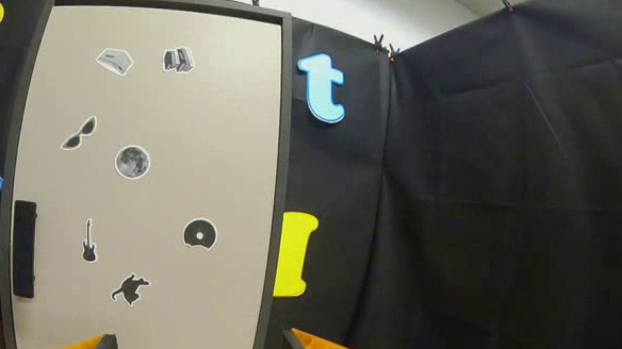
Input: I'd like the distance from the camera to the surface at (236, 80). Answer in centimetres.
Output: 45.9 centimetres
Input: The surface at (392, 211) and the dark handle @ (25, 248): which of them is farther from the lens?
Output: the surface at (392, 211)
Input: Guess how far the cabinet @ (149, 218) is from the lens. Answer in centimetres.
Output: 39.9 centimetres
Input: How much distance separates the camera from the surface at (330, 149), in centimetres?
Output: 123.2 centimetres
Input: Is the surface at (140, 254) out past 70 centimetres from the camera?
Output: no
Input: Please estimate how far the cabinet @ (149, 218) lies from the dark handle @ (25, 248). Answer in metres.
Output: 0.174 metres
